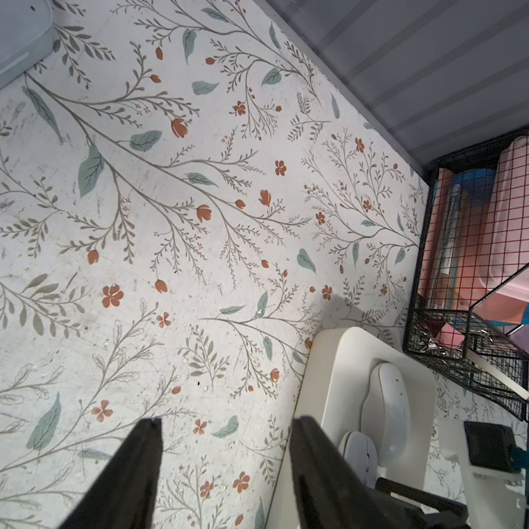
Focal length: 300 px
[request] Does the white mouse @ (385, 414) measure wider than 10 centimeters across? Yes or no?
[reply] No.
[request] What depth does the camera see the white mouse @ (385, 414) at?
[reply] 0.332 meters.
